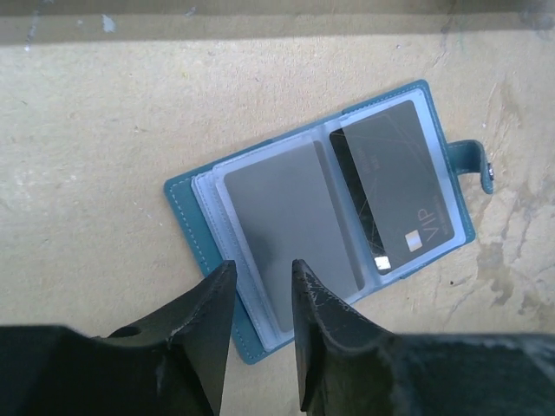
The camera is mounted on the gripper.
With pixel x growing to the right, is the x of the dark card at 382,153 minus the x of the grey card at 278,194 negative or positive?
positive
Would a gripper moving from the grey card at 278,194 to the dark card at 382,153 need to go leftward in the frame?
no
